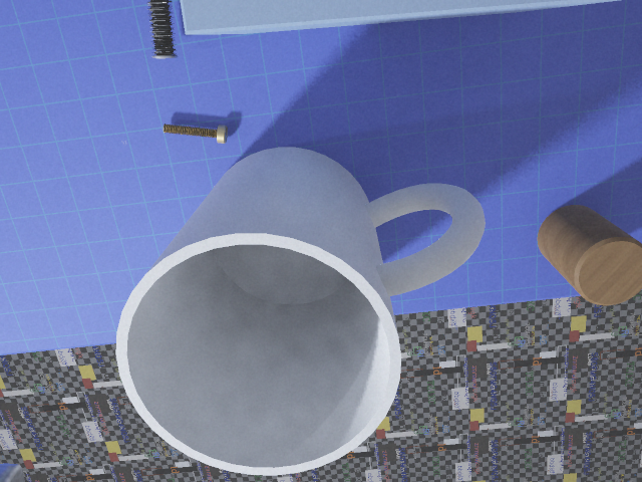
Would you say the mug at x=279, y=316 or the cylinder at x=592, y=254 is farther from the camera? the mug
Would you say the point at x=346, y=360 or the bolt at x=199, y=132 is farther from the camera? the bolt at x=199, y=132
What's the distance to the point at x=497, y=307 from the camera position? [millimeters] 1232 mm
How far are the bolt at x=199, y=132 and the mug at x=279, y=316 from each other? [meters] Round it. 0.09 m
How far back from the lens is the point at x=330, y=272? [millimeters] 243 mm
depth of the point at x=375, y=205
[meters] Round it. 0.21 m
